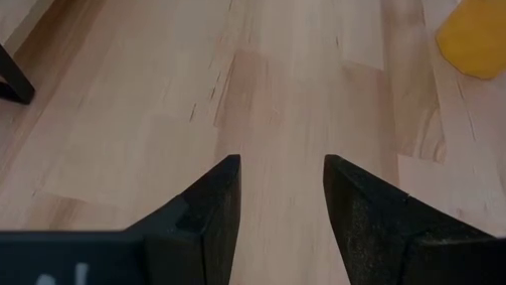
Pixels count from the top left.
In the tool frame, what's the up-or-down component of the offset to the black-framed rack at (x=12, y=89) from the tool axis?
0.2 in up.
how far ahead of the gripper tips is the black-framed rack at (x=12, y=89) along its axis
3.5 in.
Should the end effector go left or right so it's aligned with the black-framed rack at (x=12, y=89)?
Left.
